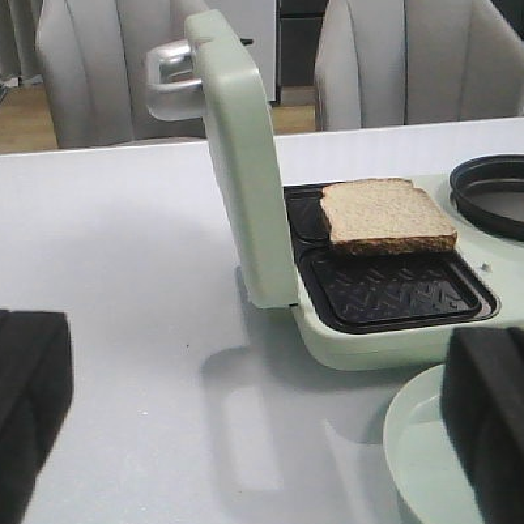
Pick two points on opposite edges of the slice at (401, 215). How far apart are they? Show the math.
Physical span ≈ 10.6 cm
Opposite edges: (325, 219), (444, 213)
Span in pixels = √((444 - 325)² + (219 - 213)²) = 119 px
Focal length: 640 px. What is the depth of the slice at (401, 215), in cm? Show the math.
Depth = focal length × physical span / span in pixels = 640 × 10.6 / 119 = 57.0 cm
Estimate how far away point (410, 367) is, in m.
0.489
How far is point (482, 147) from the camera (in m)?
0.924
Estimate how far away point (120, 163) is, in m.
0.875
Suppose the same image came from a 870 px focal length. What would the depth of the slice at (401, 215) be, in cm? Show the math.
Depth = focal length × physical span / span in pixels = 870 × 10.6 / 119 = 77.5 cm
